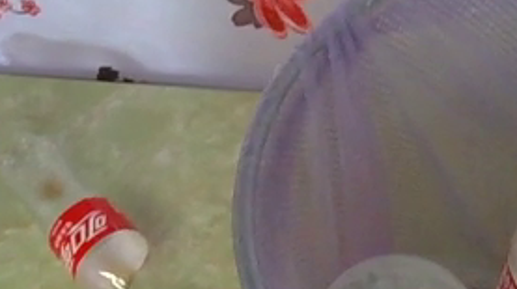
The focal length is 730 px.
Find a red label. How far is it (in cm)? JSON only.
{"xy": [94, 220], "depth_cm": 55.4}
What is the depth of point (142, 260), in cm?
57.7
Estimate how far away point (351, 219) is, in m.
0.33
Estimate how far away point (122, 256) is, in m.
0.55
